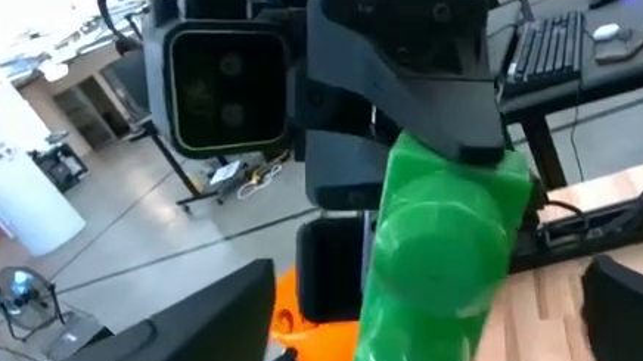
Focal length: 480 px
Depth of point (x=438, y=27) from the viewer? Measure in cm. Number only. 14.8
Which object has the greater depth, point (x=435, y=6) or point (x=416, y=263)? point (x=435, y=6)
Quick one: how much further out is point (x=25, y=257) than point (x=540, y=310)? Measure in cm. Number only. 497.6
Figure out whether point (x=14, y=93) or point (x=425, y=248) is nearer the camera. point (x=425, y=248)
